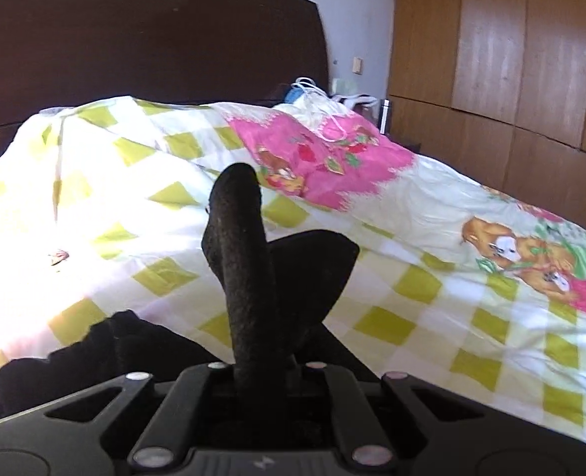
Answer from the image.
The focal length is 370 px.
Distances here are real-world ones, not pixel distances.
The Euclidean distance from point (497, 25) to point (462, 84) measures 0.46 metres.
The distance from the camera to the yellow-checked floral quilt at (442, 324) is 0.40 metres.
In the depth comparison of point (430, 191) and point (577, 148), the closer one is point (430, 191).
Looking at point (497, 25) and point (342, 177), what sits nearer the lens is point (342, 177).
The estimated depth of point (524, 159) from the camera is 1.85 metres.
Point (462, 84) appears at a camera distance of 1.95 metres.
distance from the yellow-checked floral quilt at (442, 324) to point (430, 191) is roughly 0.60 metres
